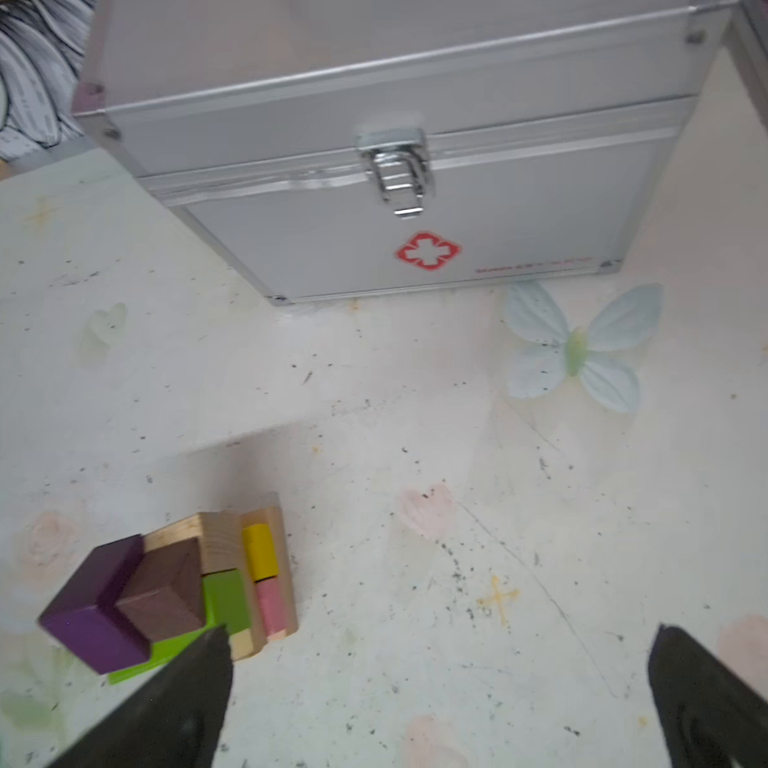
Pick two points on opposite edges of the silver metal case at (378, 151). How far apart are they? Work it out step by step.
Physical span ~ 24.7 cm
Edge pixels: (109, 151), (670, 151)
Span in the image = 670 - 109 = 561 px
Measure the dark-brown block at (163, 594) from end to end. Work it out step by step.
Physical span ~ 4.0 cm
Edge pixels: (150, 551), (176, 635)
Span in the image = sqrt((176 - 150)**2 + (635 - 551)**2) = 88 px
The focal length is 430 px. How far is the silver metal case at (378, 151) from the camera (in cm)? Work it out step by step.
Distance = focal length * physical span / span in the image = 430 * 24.7 / 561 = 18.9 cm
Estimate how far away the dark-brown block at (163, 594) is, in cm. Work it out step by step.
Distance = focal length * physical span / span in the image = 430 * 4.0 / 88 = 19.5 cm
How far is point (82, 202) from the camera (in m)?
0.38
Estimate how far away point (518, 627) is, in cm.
25.5
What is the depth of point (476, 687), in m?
0.25
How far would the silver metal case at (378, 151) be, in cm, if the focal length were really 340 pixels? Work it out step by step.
Distance = focal length * physical span / span in the image = 340 * 24.7 / 561 = 15.0 cm
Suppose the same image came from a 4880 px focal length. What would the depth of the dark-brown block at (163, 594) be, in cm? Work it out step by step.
Distance = focal length * physical span / span in the image = 4880 * 4.0 / 88 = 221.8 cm
